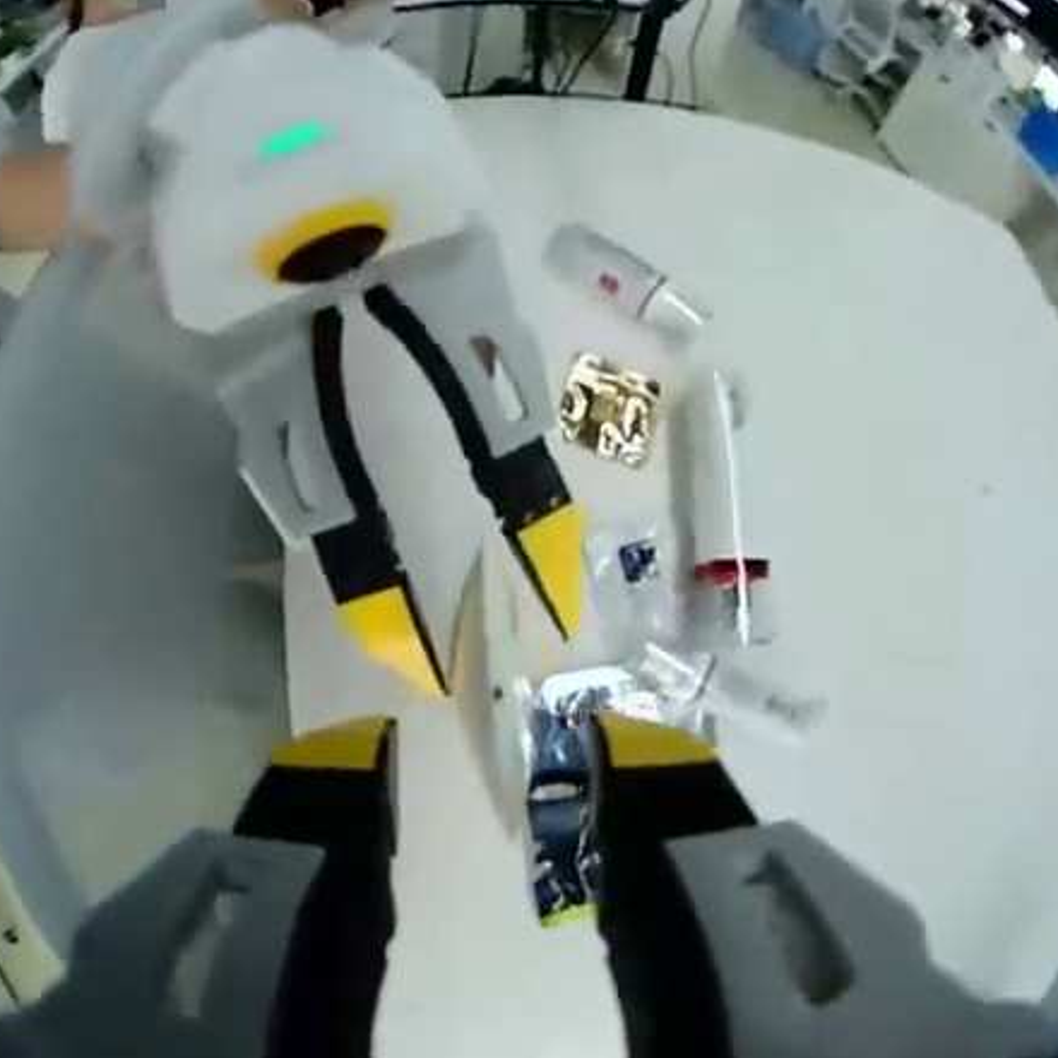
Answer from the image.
Not the length, the width: how wide is the gold sachet at (x=611, y=409)? Report lengths in inches.
Answer: roughly 2.6 in
Distance from camera: which is greater, the gold sachet at (x=611, y=409) or the red-capped tube at (x=724, y=508)?
Answer: the gold sachet
distance from camera to the small bottle at (x=619, y=282)? Report lengths in inches.
Answer: roughly 12.7 in
